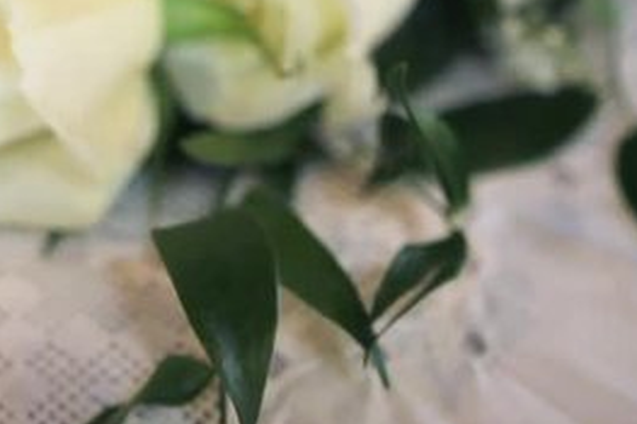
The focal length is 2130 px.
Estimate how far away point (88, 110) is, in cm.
37.3
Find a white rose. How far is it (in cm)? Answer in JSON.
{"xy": [20, 76], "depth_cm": 36.7}
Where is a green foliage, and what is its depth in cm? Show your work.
Position in the image: (313, 270)
Opposite edges: (250, 192), (386, 376)
Apparent span = sqrt((386 - 250)**2 + (376 - 192)**2) = 229 px
Actual span ~ 4.0 cm
Depth = focal length * actual span / apparent span = 2130 * 4.0 / 229 = 37.2 cm
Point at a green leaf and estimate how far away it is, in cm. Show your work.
Position in the image: (492, 132)
Opposite edges: (379, 156), (594, 110)
Apparent span = sqrt((594 - 379)**2 + (156 - 110)**2) = 220 px
Actual span ~ 4.4 cm
Depth = focal length * actual span / apparent span = 2130 * 4.4 / 220 = 42.6 cm
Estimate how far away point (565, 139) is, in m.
0.425
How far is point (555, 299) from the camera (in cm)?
40.0
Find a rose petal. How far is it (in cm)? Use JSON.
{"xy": [76, 32], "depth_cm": 37.0}
